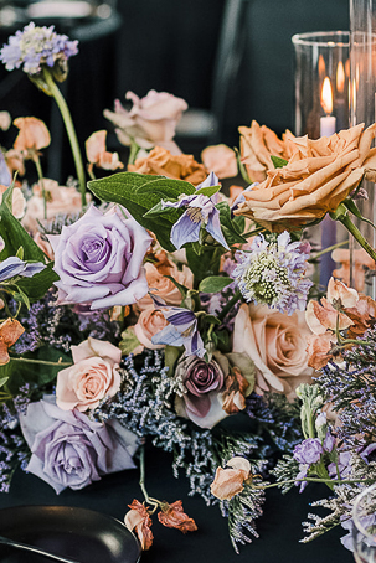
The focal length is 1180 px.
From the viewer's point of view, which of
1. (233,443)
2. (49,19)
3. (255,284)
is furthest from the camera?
(49,19)

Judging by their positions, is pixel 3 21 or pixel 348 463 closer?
pixel 348 463

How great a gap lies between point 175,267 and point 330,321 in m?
0.17

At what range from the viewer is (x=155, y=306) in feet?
3.39

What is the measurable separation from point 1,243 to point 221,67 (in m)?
2.94

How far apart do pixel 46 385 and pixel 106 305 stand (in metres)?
0.17

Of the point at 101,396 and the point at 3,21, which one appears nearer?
the point at 101,396

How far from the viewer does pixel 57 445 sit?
1.06 meters

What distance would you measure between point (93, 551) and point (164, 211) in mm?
280

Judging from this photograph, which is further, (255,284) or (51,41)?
(51,41)

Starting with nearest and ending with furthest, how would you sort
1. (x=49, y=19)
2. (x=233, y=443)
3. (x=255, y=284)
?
(x=255, y=284) → (x=233, y=443) → (x=49, y=19)

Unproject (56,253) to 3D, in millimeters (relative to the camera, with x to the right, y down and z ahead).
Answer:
(-108, -23, 978)

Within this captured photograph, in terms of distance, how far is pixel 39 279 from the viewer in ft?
3.35

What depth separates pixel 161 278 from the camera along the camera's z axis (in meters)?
1.03

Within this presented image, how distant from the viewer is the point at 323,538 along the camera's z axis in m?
0.98

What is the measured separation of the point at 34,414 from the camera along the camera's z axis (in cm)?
107

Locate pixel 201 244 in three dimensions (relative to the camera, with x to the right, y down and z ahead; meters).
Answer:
(0.01, -0.03, 1.00)

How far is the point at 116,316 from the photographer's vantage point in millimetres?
1059

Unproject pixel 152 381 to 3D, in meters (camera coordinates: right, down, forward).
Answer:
(-0.03, 0.09, 1.04)

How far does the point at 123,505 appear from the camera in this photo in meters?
1.05

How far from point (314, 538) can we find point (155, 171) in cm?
37

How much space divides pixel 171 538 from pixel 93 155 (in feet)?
1.26

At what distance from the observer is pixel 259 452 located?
1.08m
